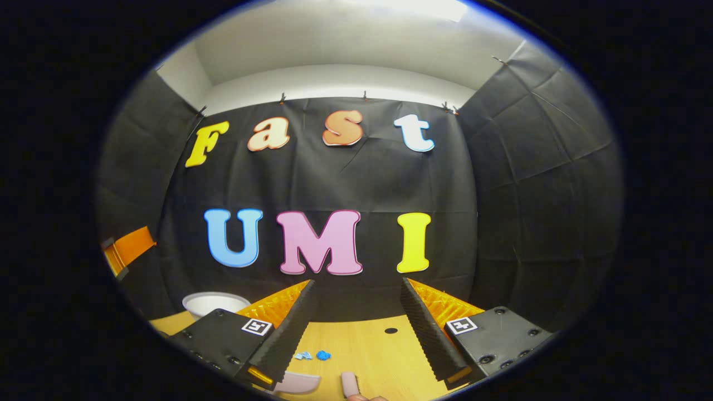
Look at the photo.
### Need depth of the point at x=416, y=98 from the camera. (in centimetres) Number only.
96.7

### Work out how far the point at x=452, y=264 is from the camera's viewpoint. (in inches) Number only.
27.7

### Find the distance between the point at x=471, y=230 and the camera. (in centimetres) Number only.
73.6

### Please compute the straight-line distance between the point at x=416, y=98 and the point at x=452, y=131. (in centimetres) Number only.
38.1

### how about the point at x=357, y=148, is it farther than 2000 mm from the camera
No

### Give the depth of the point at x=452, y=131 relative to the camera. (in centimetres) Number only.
85.5

